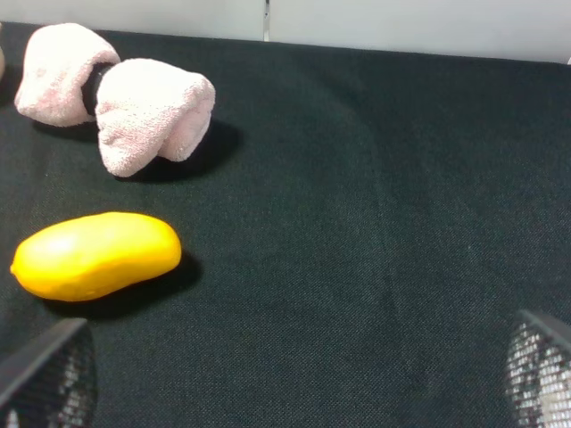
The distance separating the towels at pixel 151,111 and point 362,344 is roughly 249 mm.
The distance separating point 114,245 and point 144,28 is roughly 356 mm.
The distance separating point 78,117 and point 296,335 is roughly 283 mm.
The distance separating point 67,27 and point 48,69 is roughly 45 mm.
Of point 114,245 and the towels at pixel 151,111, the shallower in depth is point 114,245.
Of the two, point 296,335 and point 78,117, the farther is point 78,117.
